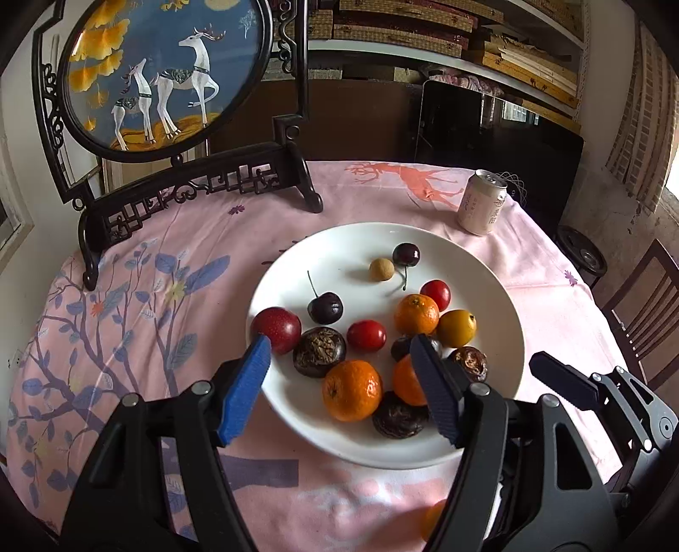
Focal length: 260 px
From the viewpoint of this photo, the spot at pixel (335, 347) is 7.7 inches away.
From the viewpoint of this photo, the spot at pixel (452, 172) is 20.8 inches away.
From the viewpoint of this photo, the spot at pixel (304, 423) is 6.1 inches away.
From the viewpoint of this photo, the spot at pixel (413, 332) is 8.3 inches away.
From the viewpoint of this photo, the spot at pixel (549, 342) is 8.9 inches away.
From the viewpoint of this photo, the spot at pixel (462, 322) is 8.0 inches away.
